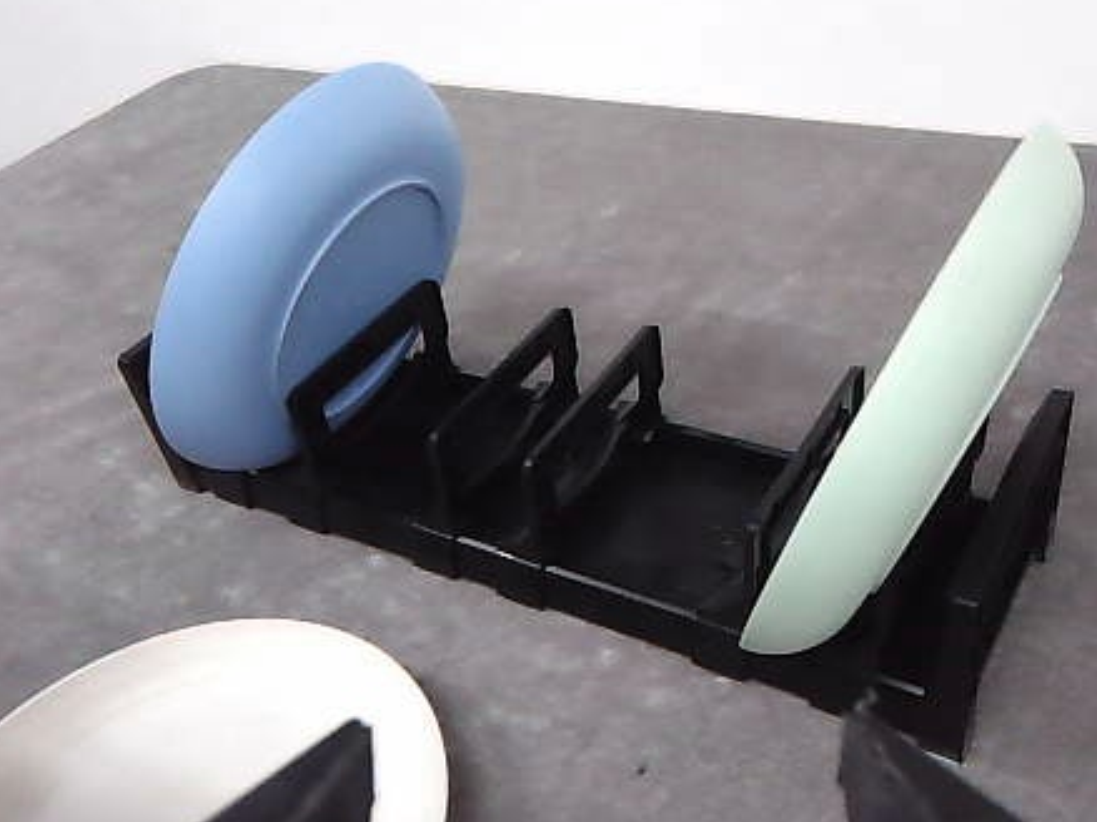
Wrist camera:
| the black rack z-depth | 49.7 centimetres |
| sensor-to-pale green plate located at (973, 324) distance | 29.7 centimetres |
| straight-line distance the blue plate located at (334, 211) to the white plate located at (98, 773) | 23.7 centimetres |
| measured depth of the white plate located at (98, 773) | 44.4 centimetres |
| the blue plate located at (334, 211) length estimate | 17.2 centimetres |
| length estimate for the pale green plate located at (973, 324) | 16.9 centimetres |
